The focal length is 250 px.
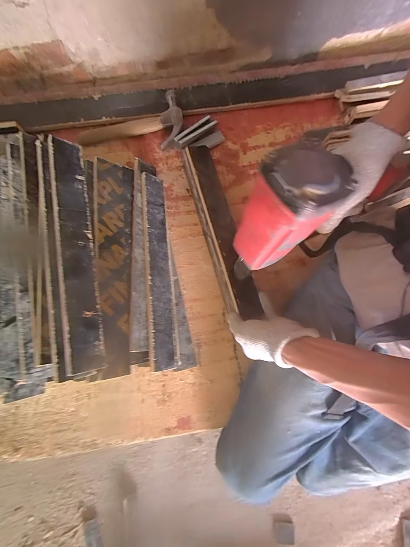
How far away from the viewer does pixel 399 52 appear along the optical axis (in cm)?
67.2

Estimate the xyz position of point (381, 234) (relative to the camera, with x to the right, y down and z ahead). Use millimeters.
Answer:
(255, -57, 360)

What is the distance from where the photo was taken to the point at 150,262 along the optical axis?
456 mm

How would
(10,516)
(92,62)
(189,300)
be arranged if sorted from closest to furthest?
(189,300)
(92,62)
(10,516)

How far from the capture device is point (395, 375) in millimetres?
271

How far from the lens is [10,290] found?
36.2 centimetres

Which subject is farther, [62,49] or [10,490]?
[10,490]

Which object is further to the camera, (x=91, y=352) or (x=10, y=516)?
(x=10, y=516)

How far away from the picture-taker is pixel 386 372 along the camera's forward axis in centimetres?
27.7

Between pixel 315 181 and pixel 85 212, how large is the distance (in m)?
0.35

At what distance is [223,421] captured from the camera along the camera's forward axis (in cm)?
46.6

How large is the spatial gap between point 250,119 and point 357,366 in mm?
584

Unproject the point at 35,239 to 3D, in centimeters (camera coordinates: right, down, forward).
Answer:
(-25.0, -5.1, 36.8)

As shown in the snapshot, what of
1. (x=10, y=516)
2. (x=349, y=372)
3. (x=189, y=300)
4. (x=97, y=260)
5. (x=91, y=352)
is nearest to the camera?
(x=349, y=372)

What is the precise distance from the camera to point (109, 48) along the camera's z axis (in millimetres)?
561

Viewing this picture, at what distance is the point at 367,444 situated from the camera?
1.419ft

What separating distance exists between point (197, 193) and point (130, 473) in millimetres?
1128

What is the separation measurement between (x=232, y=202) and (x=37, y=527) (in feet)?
4.50

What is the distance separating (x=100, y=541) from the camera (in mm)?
939

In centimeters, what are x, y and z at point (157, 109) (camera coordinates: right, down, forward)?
(-11.3, -38.4, 58.6)

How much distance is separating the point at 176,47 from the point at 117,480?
1452 mm

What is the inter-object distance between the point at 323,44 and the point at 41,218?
2.675 ft

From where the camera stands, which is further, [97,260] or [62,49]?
[62,49]
